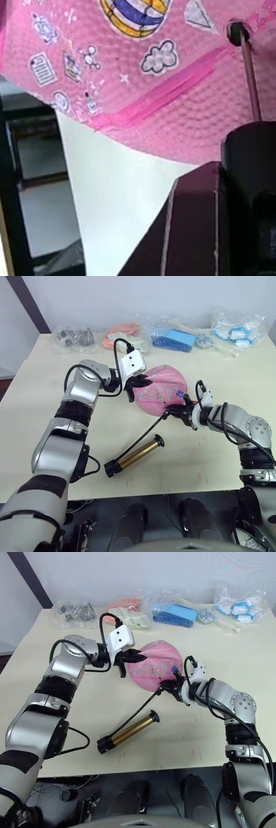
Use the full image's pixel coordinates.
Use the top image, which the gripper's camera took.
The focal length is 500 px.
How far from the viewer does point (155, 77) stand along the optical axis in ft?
0.432

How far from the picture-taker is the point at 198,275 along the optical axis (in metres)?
0.064

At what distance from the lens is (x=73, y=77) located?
14.9 cm

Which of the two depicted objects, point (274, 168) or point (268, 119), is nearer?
point (274, 168)

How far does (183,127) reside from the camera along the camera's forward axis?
13.5cm

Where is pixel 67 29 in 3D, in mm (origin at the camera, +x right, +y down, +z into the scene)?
(-19, -30, 139)

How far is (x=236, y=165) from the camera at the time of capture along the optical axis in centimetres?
8.7

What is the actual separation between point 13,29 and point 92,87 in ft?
0.097

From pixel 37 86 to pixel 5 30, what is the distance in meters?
0.019

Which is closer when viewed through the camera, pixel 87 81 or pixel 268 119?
pixel 268 119

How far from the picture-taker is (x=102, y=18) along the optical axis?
132mm

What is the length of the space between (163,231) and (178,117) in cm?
6.4

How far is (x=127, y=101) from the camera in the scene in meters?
0.141

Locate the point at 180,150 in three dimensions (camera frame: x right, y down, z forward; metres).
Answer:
(0.012, 0.004, 0.141)

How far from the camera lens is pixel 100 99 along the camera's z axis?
5.78 inches

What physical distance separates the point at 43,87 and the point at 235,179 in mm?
90
